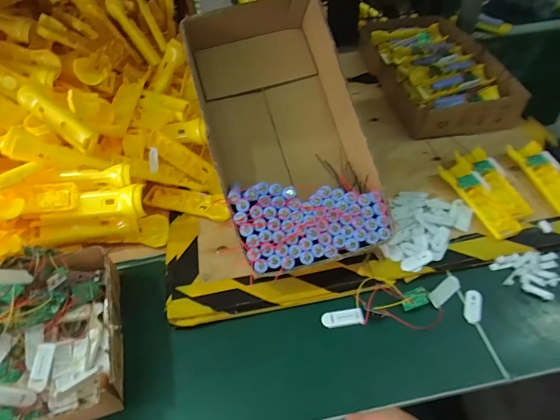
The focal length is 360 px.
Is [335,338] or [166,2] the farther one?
[166,2]

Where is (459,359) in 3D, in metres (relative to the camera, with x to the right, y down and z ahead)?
(0.237, 0.198, 0.482)

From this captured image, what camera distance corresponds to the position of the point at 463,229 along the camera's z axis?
579 mm

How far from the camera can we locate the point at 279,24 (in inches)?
23.83

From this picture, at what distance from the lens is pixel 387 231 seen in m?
0.510

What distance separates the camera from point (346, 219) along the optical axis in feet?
1.669

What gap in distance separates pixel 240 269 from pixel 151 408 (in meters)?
0.212

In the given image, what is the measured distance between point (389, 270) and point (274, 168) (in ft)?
0.788

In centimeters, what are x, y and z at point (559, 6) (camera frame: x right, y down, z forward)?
(82.6, -60.0, 107.6)

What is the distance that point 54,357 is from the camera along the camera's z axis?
0.470m

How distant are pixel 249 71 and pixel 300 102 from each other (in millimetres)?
109

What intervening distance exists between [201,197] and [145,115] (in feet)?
0.646

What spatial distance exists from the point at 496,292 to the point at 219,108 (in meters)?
0.514

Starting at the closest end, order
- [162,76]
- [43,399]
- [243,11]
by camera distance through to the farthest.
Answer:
[43,399] → [243,11] → [162,76]

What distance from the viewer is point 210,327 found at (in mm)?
516

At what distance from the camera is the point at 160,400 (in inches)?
18.39

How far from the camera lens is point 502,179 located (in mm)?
615

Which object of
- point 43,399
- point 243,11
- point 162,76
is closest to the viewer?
point 43,399

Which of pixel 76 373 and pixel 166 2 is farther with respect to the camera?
pixel 166 2

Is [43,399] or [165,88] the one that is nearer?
[43,399]

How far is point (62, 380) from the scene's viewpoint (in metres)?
0.455

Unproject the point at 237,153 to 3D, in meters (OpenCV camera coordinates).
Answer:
(-0.070, -0.093, 0.596)

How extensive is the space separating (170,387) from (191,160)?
1.194 ft
